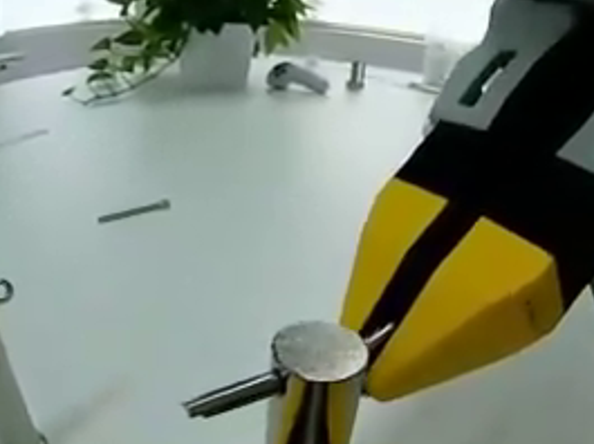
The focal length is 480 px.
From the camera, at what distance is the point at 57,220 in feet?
0.945

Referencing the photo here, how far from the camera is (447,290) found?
9.4 cm

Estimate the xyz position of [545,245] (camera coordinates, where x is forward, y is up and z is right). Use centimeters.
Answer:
(8.7, -0.4, 5.1)

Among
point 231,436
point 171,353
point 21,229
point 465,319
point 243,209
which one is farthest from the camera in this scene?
point 243,209

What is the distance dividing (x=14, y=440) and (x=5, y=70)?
3.407m

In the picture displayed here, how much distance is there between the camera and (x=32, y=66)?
3281mm

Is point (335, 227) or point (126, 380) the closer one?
point (126, 380)

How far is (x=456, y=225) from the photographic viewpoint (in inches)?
4.21

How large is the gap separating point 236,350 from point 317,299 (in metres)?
0.056

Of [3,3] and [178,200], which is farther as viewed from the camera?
[3,3]

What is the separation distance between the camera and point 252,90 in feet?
2.943

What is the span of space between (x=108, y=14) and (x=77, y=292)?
132.14 inches

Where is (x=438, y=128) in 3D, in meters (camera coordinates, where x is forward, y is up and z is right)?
(0.124, 0.026, 0.038)

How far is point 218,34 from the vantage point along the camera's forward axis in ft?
2.610

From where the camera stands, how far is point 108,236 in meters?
0.273

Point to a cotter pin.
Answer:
(234, 389)

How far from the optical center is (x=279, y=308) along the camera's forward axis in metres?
0.220

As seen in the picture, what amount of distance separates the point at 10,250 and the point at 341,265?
7.79 inches
